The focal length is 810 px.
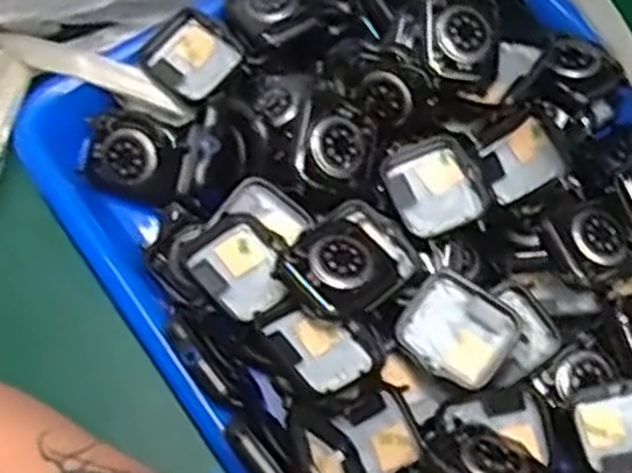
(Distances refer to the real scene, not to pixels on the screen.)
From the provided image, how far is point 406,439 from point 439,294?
5.9 centimetres

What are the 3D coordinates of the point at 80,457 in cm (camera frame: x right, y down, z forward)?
(-7.2, 6.8, 25.2)

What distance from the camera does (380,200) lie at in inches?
13.62

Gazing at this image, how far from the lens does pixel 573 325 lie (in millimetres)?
319

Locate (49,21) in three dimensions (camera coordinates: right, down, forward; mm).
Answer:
(-125, -101, 403)

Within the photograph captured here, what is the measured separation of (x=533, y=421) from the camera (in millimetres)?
301

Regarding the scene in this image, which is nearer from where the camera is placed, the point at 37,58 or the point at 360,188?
the point at 360,188

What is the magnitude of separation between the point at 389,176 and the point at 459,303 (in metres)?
0.064

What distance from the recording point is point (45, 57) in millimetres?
392

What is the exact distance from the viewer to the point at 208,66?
375 millimetres

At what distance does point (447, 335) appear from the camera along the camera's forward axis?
318mm

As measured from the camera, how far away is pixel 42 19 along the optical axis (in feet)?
1.305

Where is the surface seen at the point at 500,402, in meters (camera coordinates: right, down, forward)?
(0.072, 0.065, 0.304)

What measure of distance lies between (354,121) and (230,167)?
56mm

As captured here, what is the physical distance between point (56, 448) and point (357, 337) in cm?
11.6

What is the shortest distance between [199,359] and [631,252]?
0.177m

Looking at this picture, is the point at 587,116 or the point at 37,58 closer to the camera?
the point at 587,116

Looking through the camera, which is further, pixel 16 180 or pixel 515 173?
pixel 16 180

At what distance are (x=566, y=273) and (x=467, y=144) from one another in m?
0.076

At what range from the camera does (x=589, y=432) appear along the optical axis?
29.9 cm

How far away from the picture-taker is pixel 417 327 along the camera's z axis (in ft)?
1.047
